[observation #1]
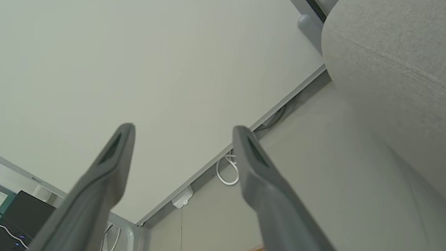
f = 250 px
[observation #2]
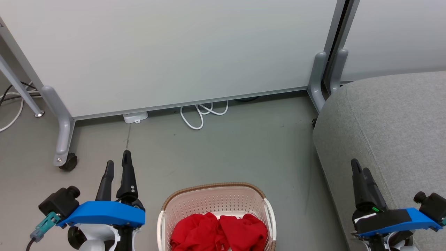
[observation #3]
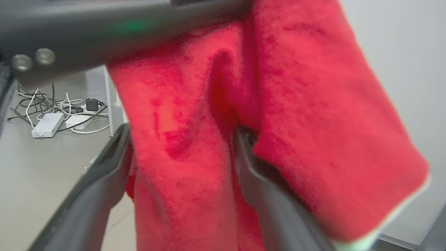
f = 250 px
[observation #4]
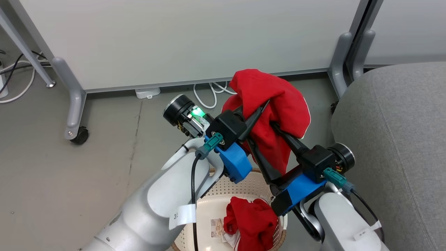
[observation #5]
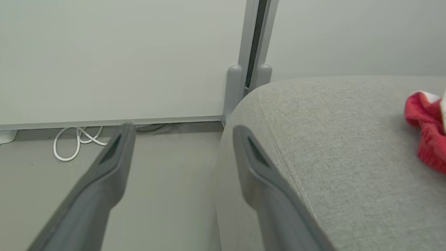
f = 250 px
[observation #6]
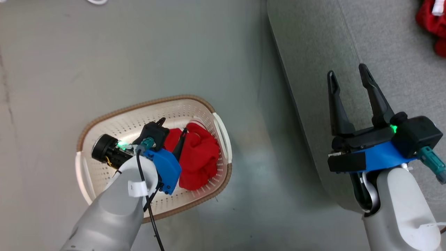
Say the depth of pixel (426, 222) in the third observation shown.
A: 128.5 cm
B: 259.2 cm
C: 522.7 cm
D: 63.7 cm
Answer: D
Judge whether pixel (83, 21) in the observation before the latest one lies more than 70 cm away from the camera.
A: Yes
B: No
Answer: B
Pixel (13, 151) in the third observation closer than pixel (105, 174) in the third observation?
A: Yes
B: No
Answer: B
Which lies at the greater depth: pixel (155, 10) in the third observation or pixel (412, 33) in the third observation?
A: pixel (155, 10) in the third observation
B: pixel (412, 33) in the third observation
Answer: B
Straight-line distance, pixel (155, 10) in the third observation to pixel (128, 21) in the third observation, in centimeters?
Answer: 0.8 cm
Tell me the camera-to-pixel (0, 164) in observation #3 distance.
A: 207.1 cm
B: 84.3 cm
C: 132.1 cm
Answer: B
